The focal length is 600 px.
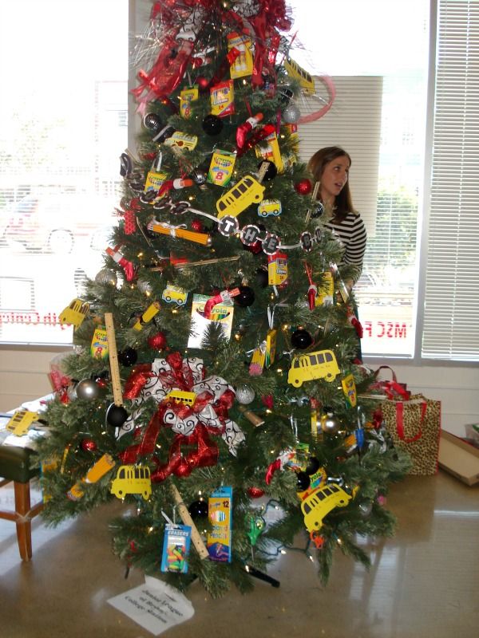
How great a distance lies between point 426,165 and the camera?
3420 mm

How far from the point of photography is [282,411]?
1823 millimetres

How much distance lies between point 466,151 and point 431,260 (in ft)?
2.11

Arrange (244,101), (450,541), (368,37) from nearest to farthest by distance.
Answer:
(244,101) < (450,541) < (368,37)

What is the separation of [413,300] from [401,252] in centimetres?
30

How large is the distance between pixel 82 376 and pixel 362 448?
3.12 feet

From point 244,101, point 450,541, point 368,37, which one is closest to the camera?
point 244,101

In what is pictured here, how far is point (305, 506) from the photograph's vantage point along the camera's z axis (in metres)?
1.78

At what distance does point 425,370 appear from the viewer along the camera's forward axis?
3543 millimetres

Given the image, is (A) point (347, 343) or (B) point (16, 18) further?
(B) point (16, 18)

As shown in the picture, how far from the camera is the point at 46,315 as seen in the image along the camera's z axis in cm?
374

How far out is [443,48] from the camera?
3.34 meters

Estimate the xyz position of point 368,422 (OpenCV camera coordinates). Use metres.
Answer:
(0.45, 0.36, 2.09)

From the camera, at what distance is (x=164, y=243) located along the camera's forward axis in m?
1.92

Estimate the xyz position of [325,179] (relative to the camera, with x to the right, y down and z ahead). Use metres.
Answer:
(0.41, -0.67, 2.86)

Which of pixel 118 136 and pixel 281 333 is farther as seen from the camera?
pixel 118 136

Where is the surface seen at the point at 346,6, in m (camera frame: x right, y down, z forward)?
(0.60, -1.75, 3.34)

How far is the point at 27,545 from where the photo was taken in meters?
2.12

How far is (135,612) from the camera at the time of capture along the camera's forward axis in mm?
1847

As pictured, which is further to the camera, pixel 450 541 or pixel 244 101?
pixel 450 541

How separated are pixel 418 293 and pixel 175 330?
218 cm

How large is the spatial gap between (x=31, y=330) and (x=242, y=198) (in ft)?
8.04

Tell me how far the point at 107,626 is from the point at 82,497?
0.39 m
